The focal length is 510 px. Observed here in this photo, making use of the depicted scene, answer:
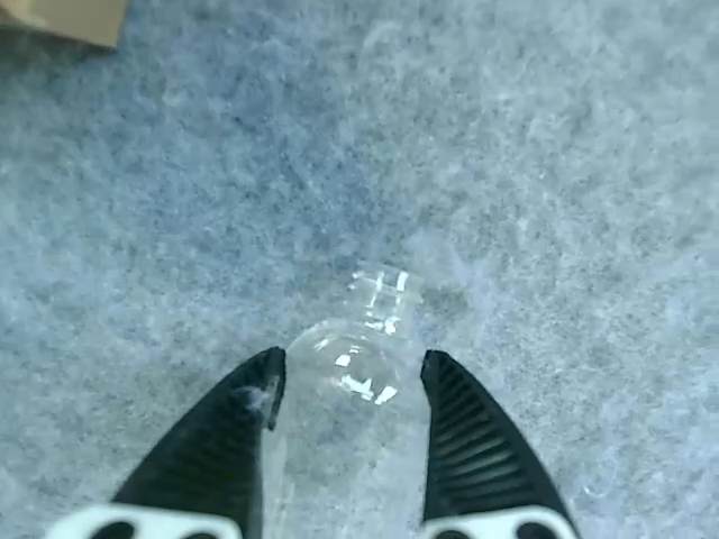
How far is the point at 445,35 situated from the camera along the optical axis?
118 mm

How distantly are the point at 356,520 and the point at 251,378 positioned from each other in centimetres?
7.9

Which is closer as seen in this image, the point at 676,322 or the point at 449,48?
the point at 449,48

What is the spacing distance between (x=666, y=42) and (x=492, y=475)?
0.361 feet

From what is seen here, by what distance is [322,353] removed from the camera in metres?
0.134

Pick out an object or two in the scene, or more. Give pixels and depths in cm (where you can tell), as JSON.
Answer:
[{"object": "box", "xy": [62, 17], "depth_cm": 8.4}, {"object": "clear bottle", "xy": [360, 337]}]

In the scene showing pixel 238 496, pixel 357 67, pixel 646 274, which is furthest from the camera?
pixel 646 274

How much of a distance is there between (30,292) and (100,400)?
34 millimetres

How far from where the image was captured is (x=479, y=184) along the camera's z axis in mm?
129

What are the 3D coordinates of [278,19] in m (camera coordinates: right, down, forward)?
(-0.021, -0.056, 0.114)

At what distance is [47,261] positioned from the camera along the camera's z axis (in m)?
0.127

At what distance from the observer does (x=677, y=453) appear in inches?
6.24

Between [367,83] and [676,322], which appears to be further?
[676,322]

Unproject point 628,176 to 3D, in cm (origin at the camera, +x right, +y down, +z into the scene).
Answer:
(6.6, -2.4, 13.2)

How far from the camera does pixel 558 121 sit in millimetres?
126

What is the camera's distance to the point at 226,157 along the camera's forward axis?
4.82 inches

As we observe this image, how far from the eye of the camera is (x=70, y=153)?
11.9 cm

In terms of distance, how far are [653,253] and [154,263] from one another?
0.437 ft
